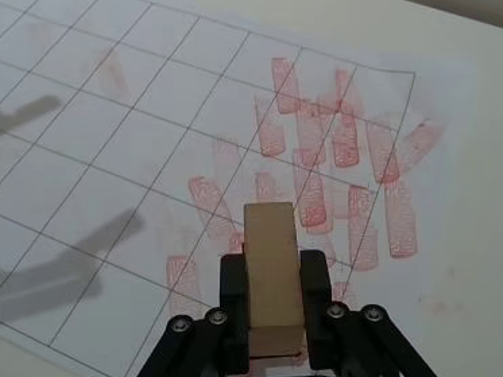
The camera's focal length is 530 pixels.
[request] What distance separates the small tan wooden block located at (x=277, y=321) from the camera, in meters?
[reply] about 0.15m
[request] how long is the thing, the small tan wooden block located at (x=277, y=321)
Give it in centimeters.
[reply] about 5cm
